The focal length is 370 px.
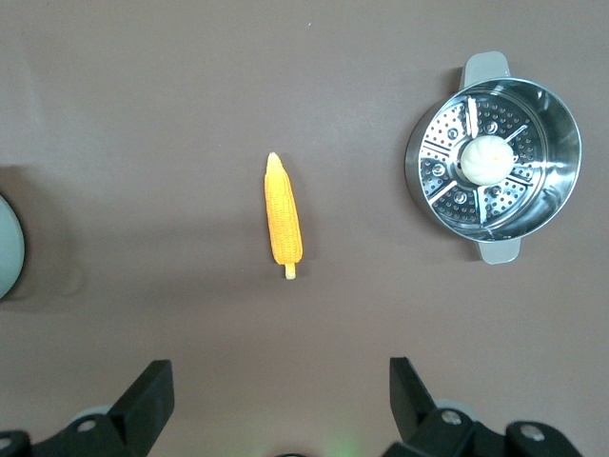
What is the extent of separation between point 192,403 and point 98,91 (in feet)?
1.860

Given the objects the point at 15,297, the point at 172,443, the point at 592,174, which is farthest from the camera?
the point at 172,443

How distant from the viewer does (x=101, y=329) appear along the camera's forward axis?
0.658 meters

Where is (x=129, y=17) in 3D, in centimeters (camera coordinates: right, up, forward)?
(-27.7, 33.3, 57.1)

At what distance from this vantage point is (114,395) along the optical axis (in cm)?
67.8

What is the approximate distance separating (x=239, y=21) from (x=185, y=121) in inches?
6.98

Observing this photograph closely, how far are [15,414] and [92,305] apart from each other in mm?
273

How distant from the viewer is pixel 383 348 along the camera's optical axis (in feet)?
2.165

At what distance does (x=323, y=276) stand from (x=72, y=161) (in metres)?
0.463

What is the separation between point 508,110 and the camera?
23.14 inches

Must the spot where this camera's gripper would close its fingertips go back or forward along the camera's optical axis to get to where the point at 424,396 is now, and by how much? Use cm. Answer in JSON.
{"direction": "back", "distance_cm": 4.6}

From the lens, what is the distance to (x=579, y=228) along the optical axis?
0.620m

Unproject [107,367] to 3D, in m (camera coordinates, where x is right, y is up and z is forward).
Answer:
(-0.366, -0.251, 0.670)

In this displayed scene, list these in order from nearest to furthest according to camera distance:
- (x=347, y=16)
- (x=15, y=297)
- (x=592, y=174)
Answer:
(x=347, y=16) → (x=592, y=174) → (x=15, y=297)

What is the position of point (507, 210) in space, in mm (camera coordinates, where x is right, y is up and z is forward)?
(338, 32, 616)

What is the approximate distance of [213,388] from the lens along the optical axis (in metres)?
0.675

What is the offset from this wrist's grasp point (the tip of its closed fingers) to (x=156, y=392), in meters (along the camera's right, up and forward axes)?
(-0.044, 0.000, -0.031)

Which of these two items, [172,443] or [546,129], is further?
[172,443]

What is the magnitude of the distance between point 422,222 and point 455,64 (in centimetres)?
25.6

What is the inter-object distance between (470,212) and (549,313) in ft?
0.776

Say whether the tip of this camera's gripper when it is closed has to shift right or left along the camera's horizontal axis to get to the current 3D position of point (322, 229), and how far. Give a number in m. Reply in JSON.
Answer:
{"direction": "right", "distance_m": 0.037}

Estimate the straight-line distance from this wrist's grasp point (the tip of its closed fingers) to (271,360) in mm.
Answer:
534

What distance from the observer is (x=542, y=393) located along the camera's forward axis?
0.672 meters

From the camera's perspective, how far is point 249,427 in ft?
2.257

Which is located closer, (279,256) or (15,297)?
(279,256)

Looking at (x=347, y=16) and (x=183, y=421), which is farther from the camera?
(x=183, y=421)

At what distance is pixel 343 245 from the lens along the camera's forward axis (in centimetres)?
63.0
